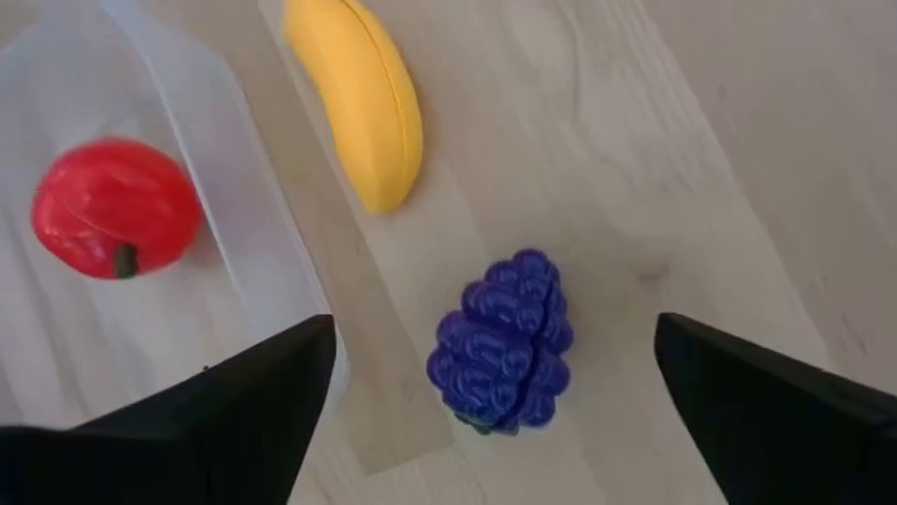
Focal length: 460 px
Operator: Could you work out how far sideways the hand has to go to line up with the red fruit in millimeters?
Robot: 143 mm left.
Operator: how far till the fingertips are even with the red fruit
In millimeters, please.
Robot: 76 mm.
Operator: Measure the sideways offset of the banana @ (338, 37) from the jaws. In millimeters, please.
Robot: 54 mm left.
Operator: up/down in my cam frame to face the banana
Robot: Up.
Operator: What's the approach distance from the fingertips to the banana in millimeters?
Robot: 95 mm.
